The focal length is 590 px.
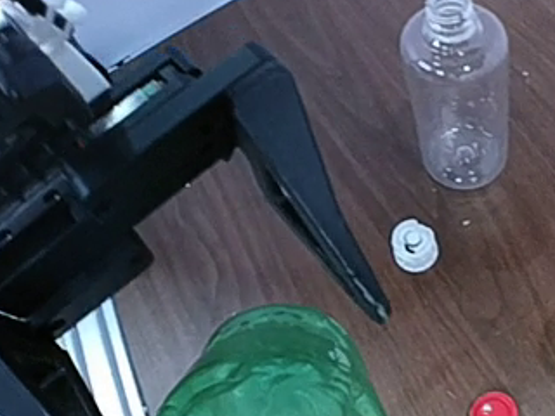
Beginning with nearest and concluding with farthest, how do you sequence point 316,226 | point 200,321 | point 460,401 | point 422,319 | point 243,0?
point 316,226
point 460,401
point 422,319
point 200,321
point 243,0

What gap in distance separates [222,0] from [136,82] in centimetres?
55.6

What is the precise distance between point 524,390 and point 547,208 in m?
0.14

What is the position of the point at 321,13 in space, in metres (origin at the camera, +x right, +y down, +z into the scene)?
(0.046, -0.199, 0.580)

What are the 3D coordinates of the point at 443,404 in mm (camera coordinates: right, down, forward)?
(114, 133, 376)

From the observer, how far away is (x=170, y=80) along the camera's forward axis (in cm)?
16.8

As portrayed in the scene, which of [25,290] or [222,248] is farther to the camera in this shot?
[222,248]

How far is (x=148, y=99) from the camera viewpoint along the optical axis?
0.17 metres

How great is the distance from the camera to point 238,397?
0.11 m

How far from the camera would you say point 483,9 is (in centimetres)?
33.4

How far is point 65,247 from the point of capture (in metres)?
0.18

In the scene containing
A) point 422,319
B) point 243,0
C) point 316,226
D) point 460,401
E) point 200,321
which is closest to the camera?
point 316,226

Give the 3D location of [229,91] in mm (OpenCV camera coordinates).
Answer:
(-13, -33, 165)

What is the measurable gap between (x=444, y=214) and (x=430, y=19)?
0.17 m

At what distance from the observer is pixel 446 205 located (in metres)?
0.44

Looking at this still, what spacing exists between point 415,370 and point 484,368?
0.05 m

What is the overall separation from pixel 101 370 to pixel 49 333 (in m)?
0.29

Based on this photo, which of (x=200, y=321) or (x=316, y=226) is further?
(x=200, y=321)

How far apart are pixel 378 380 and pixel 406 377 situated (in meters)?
0.02

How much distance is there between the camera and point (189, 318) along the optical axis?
467 mm

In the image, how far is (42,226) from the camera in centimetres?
17.4

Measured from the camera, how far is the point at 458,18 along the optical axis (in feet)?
1.04

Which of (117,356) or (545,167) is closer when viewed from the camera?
(545,167)
